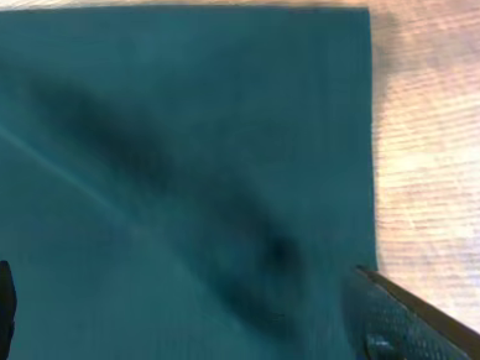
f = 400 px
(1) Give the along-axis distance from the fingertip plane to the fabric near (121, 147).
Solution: Approximately 2.6 in.
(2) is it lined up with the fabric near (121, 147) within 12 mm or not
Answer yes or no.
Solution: No.
